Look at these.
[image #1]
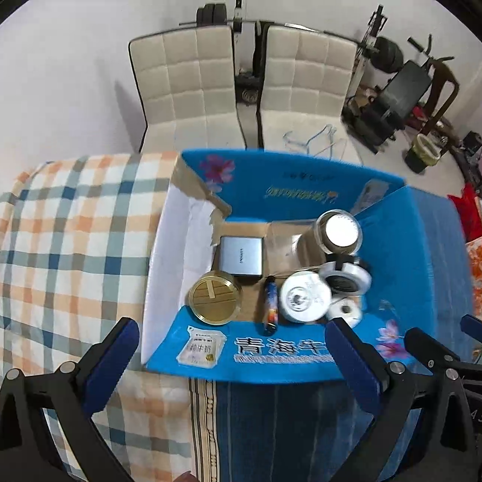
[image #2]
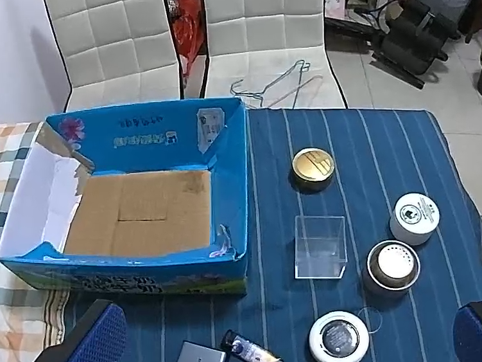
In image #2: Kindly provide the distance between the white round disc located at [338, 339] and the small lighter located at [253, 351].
Looks like 11.4cm.
